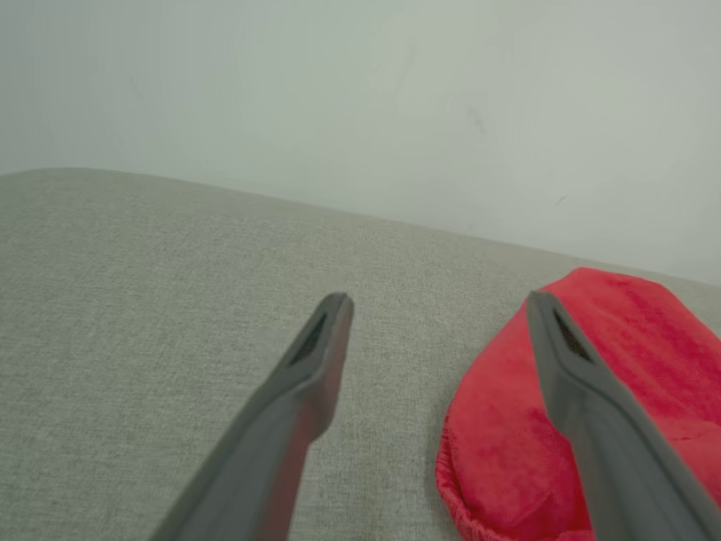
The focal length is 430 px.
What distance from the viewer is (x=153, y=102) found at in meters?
0.584

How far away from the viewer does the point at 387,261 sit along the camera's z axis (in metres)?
0.345

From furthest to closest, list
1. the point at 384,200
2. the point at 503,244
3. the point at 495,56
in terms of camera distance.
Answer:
the point at 384,200 → the point at 495,56 → the point at 503,244

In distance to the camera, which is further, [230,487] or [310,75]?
[310,75]

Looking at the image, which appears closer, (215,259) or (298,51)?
(215,259)

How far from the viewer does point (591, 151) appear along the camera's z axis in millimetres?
579

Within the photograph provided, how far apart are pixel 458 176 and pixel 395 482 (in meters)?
0.494

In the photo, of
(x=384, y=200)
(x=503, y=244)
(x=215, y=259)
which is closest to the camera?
(x=215, y=259)

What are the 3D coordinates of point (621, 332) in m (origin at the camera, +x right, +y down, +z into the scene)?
(0.147, 0.035, 0.225)

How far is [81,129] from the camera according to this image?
1.993 ft

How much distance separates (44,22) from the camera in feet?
1.788

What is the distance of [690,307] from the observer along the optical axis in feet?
1.229

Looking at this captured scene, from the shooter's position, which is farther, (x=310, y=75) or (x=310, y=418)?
(x=310, y=75)

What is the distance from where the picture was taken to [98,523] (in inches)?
6.55

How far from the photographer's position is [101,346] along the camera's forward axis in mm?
234

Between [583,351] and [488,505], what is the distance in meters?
0.115

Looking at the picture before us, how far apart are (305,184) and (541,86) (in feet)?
1.139

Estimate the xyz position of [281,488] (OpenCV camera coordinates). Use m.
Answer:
(-0.012, 0.034, 0.069)

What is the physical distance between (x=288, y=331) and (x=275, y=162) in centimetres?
40.5

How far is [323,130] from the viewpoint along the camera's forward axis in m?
0.587

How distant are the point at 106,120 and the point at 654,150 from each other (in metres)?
0.752

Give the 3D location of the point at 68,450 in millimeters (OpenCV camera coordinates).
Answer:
(-115, 72, 187)

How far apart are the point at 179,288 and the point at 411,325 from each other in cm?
14.3
